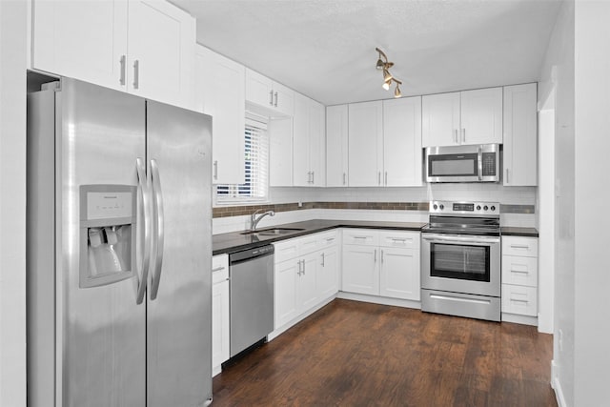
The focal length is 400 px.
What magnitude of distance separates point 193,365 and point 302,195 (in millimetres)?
3329

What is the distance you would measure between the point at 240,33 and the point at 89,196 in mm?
1779

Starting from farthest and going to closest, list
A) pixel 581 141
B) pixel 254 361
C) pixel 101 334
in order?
pixel 254 361 → pixel 581 141 → pixel 101 334

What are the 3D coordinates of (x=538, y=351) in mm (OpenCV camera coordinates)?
(1919, 1217, 3268)

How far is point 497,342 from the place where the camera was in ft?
11.3

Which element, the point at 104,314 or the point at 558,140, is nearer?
the point at 104,314

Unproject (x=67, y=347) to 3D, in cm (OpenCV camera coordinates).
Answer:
(-92, 56, 153)

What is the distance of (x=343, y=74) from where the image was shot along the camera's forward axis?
3.84 metres

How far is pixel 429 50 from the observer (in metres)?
3.19

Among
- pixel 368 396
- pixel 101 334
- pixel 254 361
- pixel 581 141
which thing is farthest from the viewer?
pixel 254 361

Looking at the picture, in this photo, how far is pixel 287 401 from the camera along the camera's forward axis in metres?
2.46

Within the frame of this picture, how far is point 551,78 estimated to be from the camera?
279cm

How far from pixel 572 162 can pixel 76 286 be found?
7.78ft

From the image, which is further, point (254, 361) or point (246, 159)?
point (246, 159)

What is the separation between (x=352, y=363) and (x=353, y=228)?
6.34ft

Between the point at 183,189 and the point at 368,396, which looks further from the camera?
the point at 368,396

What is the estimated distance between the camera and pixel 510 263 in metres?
3.97

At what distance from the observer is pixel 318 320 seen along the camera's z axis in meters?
4.02

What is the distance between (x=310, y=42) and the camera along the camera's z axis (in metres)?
3.02

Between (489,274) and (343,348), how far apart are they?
1.78m

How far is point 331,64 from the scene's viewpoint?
3537 millimetres

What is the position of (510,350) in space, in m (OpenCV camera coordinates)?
(1.70, 1.21, 3.28)

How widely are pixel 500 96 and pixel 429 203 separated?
1.43m
